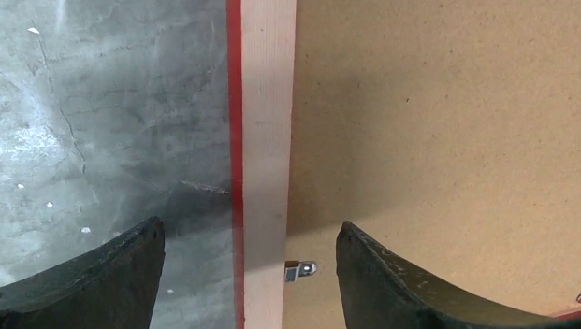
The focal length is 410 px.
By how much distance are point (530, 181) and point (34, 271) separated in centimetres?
21.0

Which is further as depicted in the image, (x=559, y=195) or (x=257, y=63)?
(x=559, y=195)

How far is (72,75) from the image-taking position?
117 mm

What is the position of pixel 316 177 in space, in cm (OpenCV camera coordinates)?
(1.0, 0.5, 15.3)

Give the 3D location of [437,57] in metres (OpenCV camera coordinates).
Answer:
(0.052, -0.038, 0.147)

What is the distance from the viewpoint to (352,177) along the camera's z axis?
158 mm

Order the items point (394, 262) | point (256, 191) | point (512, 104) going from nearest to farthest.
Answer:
point (394, 262)
point (256, 191)
point (512, 104)

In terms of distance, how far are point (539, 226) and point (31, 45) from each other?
8.94 inches

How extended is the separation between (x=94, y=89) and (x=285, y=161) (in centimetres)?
6.4

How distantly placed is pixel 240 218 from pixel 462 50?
3.91 inches

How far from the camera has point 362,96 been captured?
145 millimetres

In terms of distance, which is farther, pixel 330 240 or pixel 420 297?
pixel 330 240

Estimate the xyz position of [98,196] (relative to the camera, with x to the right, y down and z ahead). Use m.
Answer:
(-0.067, 0.011, 0.136)

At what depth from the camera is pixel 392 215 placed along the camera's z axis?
0.173 meters

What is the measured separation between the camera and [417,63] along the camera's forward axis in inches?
5.73

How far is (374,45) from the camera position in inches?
5.42

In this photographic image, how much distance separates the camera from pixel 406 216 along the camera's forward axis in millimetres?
176

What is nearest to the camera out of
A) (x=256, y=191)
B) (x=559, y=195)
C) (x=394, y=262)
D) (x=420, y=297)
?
(x=420, y=297)

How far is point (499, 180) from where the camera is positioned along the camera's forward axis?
0.599ft

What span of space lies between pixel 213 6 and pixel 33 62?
0.181 feet

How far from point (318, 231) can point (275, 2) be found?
9.0cm

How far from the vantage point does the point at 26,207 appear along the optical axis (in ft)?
0.425

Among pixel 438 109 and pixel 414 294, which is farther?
pixel 438 109
